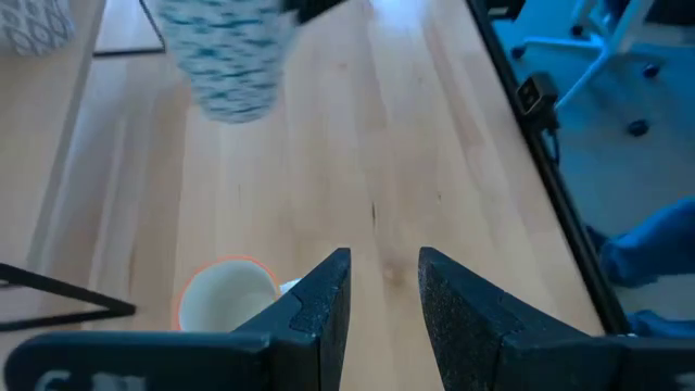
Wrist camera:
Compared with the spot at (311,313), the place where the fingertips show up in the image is higher.
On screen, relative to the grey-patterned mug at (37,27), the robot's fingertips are lower.
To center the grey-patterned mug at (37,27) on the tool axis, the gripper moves 302 millimeters to the left and 95 millimeters up.
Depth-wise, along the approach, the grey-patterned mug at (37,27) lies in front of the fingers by 261 millimeters.
